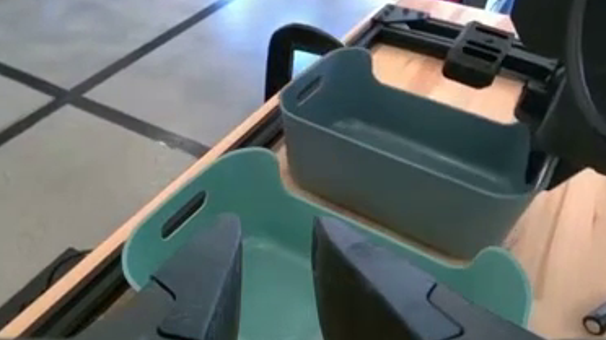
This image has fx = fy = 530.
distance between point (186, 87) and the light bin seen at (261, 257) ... 1.85 m
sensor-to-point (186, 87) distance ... 2.14 m
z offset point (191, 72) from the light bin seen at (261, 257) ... 1.85 m
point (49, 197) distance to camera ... 1.56 m
